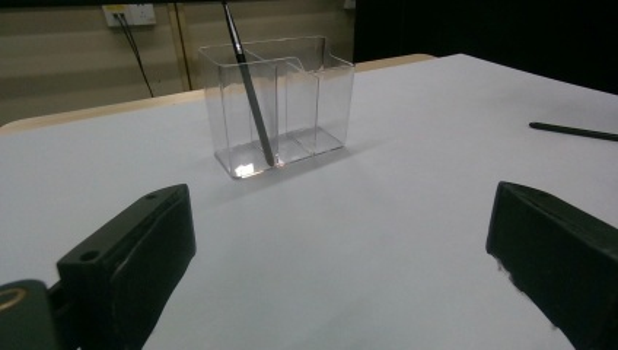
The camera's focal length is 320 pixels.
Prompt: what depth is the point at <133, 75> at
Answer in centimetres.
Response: Somewhere near 129.0 centimetres.

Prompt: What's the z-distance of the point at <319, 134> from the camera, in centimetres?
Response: Estimated at 30.6 centimetres.

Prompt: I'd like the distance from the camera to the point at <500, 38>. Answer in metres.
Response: Around 1.064 metres.

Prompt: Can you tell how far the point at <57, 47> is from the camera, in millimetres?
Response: Around 1111 millimetres.

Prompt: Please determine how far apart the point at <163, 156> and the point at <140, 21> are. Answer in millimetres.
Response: Roughly 1178 millimetres.

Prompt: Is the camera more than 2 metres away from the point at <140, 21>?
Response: no

